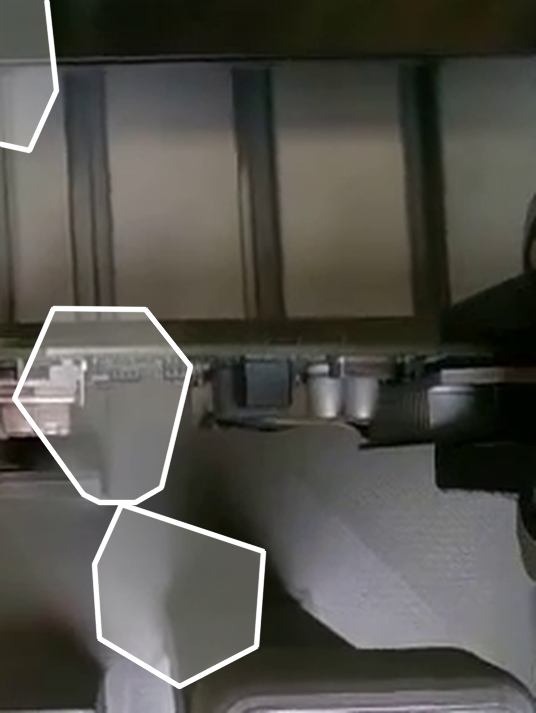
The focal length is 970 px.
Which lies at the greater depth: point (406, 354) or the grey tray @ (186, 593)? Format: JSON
{"answer": "grey tray @ (186, 593)"}
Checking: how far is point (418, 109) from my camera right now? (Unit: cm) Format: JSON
{"answer_cm": 24.0}
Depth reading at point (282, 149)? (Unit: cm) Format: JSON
{"answer_cm": 23.5}
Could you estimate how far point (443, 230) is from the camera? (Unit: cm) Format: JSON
{"answer_cm": 23.7}
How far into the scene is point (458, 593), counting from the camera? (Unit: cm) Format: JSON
{"answer_cm": 21.9}
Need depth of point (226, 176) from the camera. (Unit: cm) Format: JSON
{"answer_cm": 23.3}
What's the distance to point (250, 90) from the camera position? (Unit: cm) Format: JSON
{"answer_cm": 23.5}
